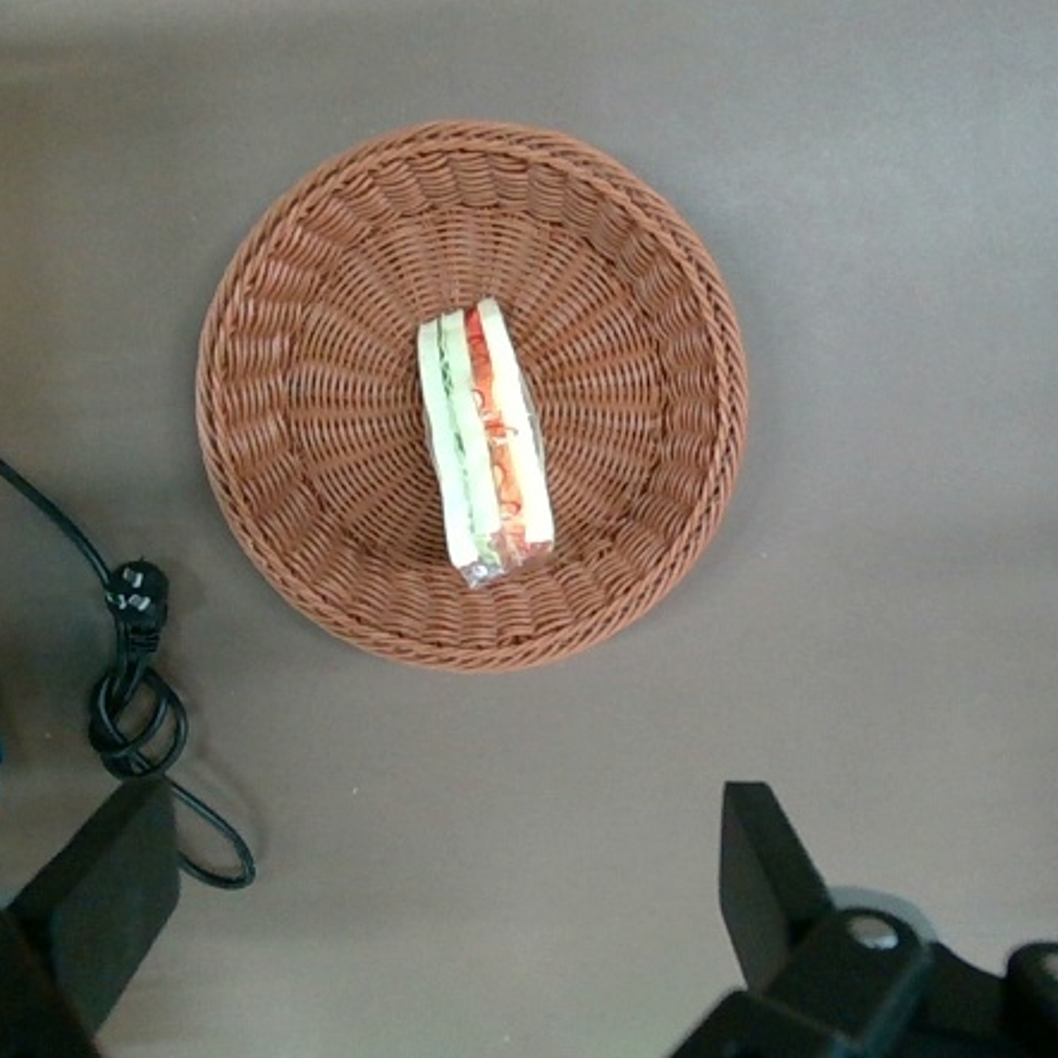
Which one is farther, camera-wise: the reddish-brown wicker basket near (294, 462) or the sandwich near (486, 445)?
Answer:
reddish-brown wicker basket
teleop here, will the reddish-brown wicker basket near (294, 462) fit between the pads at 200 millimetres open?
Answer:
no
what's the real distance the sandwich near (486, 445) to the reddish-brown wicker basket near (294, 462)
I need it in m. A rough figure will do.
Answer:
0.14
